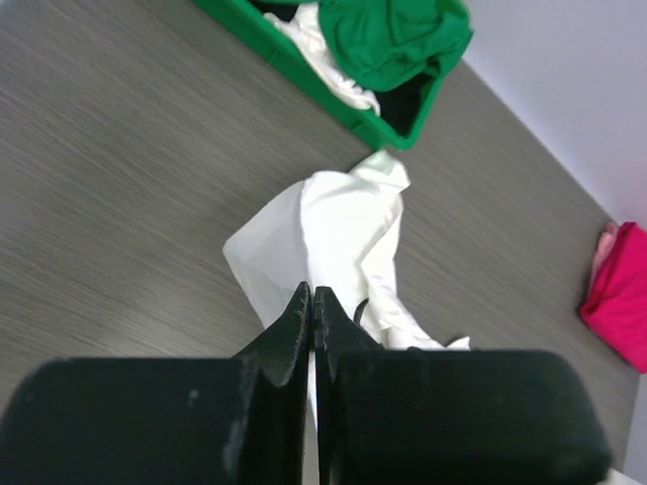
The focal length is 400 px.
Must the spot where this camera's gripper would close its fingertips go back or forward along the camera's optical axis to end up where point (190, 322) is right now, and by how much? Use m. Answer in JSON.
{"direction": "forward", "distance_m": 0.243}

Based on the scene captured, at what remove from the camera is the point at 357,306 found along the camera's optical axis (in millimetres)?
473

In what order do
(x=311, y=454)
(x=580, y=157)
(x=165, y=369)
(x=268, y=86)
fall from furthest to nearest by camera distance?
1. (x=580, y=157)
2. (x=268, y=86)
3. (x=311, y=454)
4. (x=165, y=369)

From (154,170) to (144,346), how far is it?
0.170m

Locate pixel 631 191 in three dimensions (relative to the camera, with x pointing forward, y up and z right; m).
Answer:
(0.705, 0.096, 0.552)

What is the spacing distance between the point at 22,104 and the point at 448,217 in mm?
503

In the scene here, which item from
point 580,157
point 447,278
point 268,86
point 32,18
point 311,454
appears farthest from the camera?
point 580,157

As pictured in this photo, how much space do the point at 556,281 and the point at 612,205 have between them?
0.224 metres

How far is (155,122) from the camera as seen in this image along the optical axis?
39.4cm

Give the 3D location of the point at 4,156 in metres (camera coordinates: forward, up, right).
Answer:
(0.334, 0.075, -0.272)

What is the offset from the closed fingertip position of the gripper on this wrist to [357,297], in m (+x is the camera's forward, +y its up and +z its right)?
(0.320, -0.044, 0.042)

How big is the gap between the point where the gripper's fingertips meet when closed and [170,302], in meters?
0.280

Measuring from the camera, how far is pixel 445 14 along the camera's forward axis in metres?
0.482

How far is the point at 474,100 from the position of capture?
621 mm

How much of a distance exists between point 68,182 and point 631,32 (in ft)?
2.188

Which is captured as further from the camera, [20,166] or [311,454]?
[20,166]

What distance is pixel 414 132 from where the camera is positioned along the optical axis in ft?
1.555

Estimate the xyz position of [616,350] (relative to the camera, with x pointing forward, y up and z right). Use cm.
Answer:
(74.2, -20.0, 55.2)

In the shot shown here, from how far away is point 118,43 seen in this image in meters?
0.385

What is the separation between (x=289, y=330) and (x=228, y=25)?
1.406 ft

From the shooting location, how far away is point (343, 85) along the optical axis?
421 mm

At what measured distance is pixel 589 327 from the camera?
70.8 centimetres

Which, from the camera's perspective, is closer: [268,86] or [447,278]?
[268,86]

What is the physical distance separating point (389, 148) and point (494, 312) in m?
0.295

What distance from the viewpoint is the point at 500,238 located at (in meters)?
0.619

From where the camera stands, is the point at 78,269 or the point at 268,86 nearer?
the point at 78,269

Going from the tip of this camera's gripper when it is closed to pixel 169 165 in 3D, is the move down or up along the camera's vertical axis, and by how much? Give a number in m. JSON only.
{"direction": "up", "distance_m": 0.098}
